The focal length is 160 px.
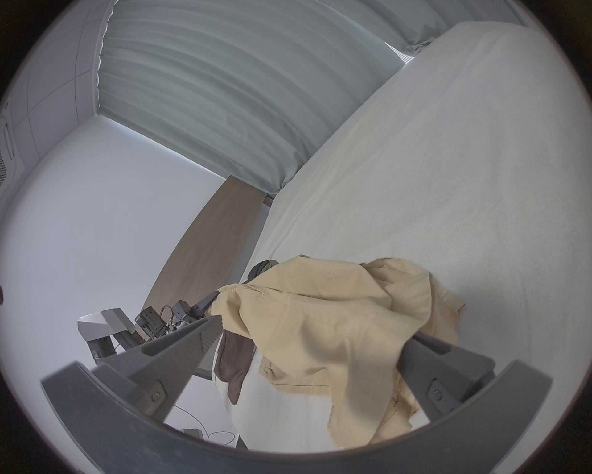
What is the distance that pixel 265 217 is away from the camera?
140.0 cm

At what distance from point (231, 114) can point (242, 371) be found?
1432 mm

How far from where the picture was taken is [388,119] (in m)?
0.386

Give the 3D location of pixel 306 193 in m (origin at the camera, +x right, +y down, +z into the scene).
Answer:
(0.049, -0.201, 0.716)

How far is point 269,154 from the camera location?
1.156 m

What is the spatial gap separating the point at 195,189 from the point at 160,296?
89.3cm

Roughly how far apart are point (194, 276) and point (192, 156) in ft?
3.542

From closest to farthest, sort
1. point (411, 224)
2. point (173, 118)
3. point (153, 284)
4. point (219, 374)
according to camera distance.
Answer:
point (411, 224), point (219, 374), point (153, 284), point (173, 118)

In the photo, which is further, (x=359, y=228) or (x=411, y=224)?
(x=359, y=228)

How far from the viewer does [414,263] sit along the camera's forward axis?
0.174 metres

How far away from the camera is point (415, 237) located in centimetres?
18.9

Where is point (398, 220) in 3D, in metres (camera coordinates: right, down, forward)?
(0.163, -0.027, 0.225)

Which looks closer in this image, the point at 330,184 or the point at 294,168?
the point at 330,184

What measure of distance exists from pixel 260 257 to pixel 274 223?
23.2 cm

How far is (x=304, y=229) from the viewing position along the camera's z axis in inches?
20.82

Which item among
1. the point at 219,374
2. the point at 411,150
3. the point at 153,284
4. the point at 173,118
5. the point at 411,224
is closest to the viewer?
the point at 411,224

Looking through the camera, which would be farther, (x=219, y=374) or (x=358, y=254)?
(x=219, y=374)

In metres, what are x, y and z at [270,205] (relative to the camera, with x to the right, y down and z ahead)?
(-0.235, -0.298, 1.477)

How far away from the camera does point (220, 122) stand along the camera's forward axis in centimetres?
97.5

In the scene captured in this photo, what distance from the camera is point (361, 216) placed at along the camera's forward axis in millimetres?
311

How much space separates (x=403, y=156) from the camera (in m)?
0.271

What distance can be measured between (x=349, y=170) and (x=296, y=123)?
753mm

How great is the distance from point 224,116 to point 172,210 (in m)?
0.797
